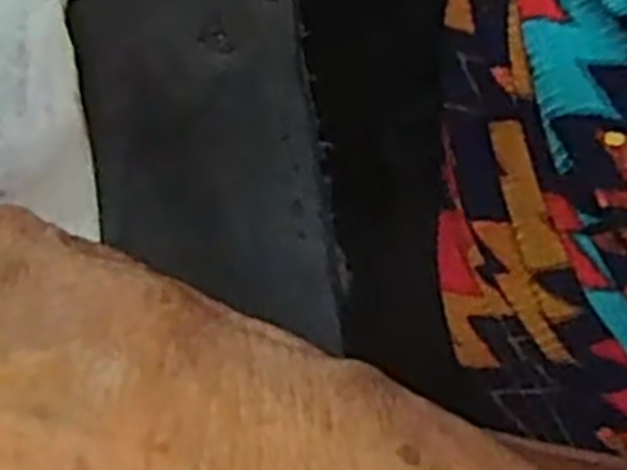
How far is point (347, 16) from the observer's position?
0.372 m

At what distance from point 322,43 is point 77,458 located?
0.236 meters

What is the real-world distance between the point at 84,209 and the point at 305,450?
0.086 metres

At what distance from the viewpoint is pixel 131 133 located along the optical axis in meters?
0.238

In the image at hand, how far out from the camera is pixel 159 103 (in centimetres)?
24.1

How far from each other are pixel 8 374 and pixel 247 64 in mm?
112

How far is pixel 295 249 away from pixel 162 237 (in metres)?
0.031

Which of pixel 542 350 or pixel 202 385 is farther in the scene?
pixel 542 350

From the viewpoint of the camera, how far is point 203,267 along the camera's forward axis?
0.230 metres

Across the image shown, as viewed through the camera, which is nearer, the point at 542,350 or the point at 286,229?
the point at 286,229

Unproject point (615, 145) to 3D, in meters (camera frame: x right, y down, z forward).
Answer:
(0.076, -0.023, 0.272)

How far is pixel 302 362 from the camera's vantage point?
0.181m

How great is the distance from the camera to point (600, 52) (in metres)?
0.285

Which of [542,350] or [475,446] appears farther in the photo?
[542,350]

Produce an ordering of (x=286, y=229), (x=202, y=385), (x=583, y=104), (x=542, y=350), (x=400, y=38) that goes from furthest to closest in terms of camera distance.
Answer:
(x=400, y=38) > (x=542, y=350) > (x=583, y=104) > (x=286, y=229) > (x=202, y=385)

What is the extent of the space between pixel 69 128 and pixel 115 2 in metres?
0.036

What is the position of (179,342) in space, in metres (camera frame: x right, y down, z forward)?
(-0.023, 0.019, 0.173)

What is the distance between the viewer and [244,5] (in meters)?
0.253

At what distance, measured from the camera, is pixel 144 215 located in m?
0.231

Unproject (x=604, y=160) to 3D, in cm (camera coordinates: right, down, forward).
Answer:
(7.3, -1.9, 27.1)

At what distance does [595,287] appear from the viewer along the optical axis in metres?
0.293

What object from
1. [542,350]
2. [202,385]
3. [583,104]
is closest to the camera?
[202,385]

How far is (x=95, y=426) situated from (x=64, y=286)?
0.026m
